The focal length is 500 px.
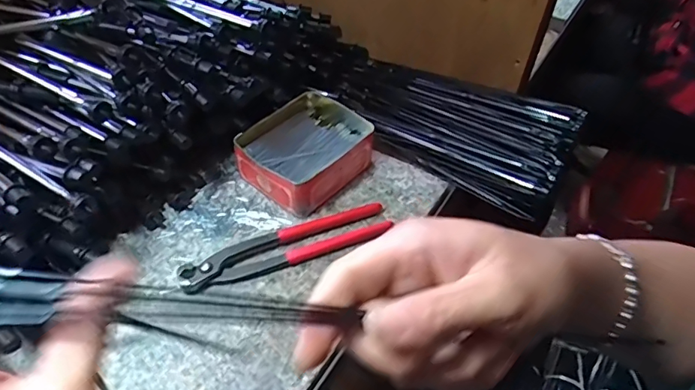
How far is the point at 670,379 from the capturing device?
1.046 feet

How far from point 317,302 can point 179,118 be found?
290mm

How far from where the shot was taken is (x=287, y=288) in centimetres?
44.2

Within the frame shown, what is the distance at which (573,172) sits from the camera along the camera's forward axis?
65.29 inches

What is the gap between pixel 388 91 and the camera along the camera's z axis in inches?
25.07

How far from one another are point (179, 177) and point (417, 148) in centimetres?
25.7

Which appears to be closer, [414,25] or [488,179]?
[488,179]

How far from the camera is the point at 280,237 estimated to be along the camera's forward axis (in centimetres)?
47.4

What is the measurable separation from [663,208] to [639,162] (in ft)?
0.45

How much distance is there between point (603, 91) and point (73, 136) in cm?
97.3

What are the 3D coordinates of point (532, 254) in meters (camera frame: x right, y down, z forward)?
(0.077, 0.025, 0.209)

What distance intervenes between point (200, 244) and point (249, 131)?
0.12 meters

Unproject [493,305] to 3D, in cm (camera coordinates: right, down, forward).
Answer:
(5.5, 4.2, 18.9)

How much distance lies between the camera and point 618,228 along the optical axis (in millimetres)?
1220

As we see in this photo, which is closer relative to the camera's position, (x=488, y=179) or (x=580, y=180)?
(x=488, y=179)

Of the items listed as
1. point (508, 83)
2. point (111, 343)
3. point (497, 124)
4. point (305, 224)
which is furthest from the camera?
point (508, 83)

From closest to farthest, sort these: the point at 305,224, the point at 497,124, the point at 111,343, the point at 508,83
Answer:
the point at 111,343
the point at 305,224
the point at 497,124
the point at 508,83

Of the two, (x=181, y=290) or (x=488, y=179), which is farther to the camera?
(x=488, y=179)

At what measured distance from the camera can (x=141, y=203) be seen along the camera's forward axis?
0.48 metres

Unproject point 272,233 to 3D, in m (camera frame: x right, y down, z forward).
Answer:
(-0.069, 0.036, 0.467)

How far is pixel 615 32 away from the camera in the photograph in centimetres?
90.4

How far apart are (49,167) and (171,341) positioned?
170 millimetres

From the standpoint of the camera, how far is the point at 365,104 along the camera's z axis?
633 millimetres
